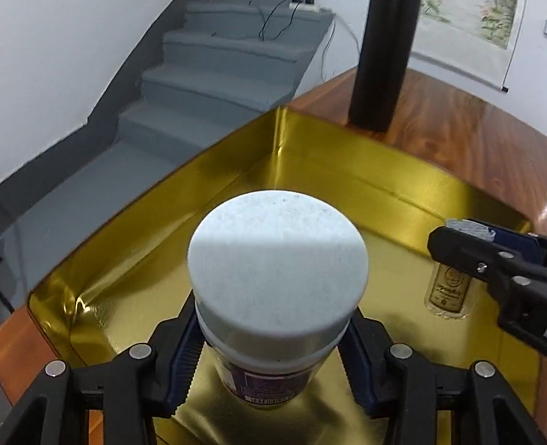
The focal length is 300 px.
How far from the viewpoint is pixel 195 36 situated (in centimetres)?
149.7

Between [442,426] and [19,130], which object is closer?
[442,426]

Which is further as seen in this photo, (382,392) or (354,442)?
(354,442)

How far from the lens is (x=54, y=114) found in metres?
1.13

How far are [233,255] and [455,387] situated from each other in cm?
7.4

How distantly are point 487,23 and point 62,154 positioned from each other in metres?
2.32

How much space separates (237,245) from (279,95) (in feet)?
4.61

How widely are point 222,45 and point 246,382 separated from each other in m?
1.69

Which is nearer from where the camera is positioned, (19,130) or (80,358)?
(80,358)

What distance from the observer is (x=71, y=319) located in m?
0.16

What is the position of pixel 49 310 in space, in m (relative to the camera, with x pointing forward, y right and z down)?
(0.134, -0.131, 0.053)

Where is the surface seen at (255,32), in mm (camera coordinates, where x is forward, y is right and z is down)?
(1450, -97, -1079)

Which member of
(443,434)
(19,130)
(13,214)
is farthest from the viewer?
(13,214)

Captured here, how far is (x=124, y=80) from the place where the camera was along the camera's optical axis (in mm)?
1443

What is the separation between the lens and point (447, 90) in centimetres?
59.9

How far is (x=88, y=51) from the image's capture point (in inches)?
44.52

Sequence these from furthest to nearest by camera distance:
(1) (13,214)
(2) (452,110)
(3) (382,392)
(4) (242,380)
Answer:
(1) (13,214), (2) (452,110), (4) (242,380), (3) (382,392)

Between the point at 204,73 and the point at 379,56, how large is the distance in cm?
149.5

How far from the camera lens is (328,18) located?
132.4 cm

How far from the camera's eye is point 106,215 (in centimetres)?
122.4

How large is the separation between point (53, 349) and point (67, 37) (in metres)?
1.57

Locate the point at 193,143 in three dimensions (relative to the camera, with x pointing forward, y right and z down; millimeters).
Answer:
(1347, -380, -374)

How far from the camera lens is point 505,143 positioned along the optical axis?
0.43 m
